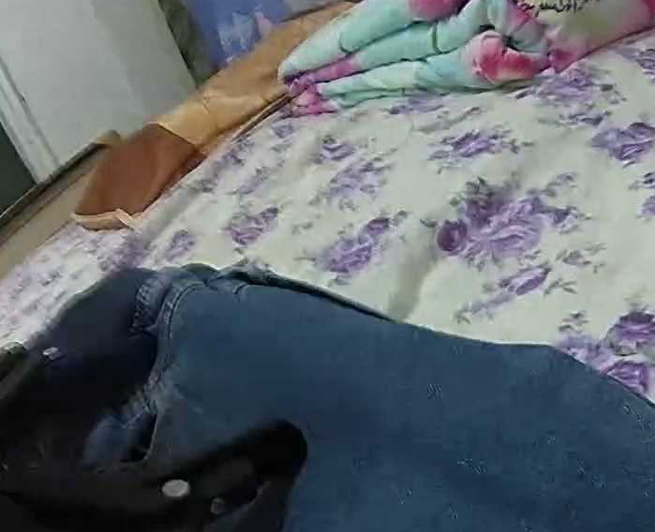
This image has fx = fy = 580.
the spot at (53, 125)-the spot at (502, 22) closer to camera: The spot at (502, 22)
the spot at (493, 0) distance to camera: 15.8 inches
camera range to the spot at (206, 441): 7.2 inches
